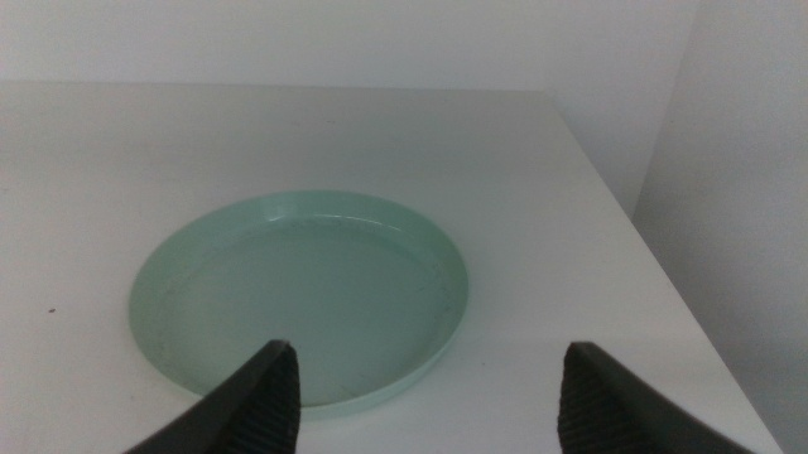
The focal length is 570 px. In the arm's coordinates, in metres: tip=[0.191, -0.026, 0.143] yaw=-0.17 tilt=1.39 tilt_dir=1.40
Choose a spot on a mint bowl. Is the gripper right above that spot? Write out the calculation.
Mint bowl: at (297, 296)
Where the gripper would land: below the picture
Gap right in the picture ≈ -0.069 m
Gap up in the picture ≈ 0.184 m
Picture right, in the arm's axes = (cos(yaw), sin(yaw)) = (cos(-0.17), sin(-0.17)) = (0.986, -0.169)
Picture up, in the arm's axes = (-sin(yaw), cos(yaw)) = (0.169, 0.986)
Move = gap right × picture right + gap up × picture up = -0.069 × (0.986, -0.169) + 0.184 × (0.169, 0.986) = (-0.037, 0.193) m
New position = tip + move = (0.191, -0.026) + (-0.037, 0.193) = (0.154, 0.167) m
Length of the move = √((-0.037)² + 0.193²) = 0.197 m
Lined up (within 0.02 m)? 0.197 ≥ 0.02, so no
